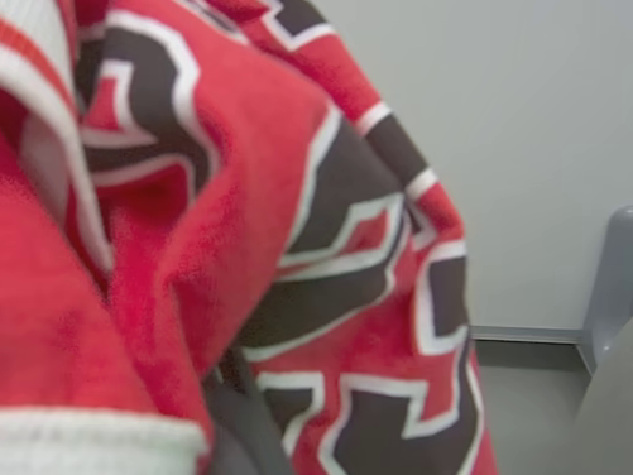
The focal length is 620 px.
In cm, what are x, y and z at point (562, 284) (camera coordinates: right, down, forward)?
(26.5, 5.4, 75.5)

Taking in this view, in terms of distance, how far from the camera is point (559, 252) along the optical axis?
0.73 meters

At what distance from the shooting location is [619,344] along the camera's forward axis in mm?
484

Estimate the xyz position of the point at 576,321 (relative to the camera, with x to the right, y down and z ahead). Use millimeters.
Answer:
(290, 98, 780)

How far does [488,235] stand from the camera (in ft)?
2.38

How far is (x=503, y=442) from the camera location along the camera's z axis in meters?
0.73

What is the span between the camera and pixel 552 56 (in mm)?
629

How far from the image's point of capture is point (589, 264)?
2.429 ft

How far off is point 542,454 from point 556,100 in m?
0.37

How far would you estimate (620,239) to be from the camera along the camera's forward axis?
2.353ft

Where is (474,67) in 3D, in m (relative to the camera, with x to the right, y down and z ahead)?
(0.143, -0.159, 0.636)

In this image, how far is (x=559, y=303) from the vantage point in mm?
768

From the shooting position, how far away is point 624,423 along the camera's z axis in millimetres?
427
